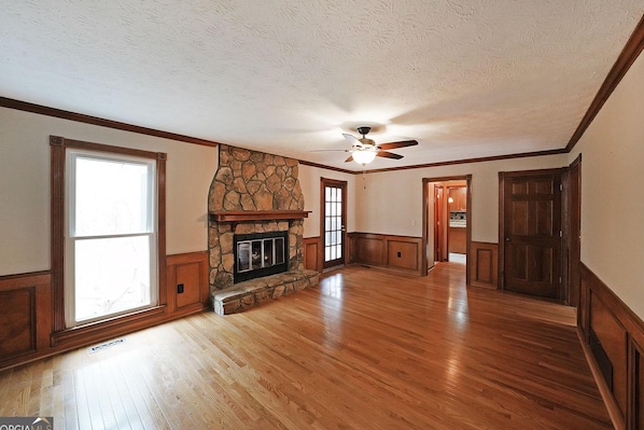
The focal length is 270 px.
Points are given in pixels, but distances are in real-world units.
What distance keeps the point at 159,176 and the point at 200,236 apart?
3.25 ft

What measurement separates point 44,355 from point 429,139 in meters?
4.98

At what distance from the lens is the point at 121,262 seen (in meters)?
3.29

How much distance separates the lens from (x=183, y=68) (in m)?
1.88

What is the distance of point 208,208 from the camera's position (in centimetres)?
402

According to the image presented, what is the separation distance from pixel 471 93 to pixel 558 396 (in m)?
2.53

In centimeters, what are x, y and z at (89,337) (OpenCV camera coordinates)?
(-253, 134, 302)

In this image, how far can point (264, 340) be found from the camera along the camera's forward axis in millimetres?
3062

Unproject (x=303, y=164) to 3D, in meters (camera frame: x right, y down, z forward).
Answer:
(-0.39, -1.05, 5.52)

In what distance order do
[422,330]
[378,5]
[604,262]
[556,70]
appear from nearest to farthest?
[378,5] < [556,70] < [604,262] < [422,330]

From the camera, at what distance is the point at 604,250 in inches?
83.5

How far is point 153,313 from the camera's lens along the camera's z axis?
347cm

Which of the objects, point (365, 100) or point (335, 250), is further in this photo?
point (335, 250)

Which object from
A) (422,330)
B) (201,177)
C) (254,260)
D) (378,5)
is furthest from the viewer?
(254,260)

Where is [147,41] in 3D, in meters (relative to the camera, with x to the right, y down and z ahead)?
(-1.03, -1.02, 1.58)

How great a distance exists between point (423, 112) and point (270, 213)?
2.95m

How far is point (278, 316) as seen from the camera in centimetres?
372

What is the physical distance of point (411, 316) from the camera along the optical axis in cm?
366

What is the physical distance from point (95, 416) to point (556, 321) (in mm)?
4937

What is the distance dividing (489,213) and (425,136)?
2.47 meters

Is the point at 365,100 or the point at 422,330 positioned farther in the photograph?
the point at 422,330

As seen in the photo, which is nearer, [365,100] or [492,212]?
[365,100]

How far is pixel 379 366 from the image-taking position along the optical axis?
2.52 m
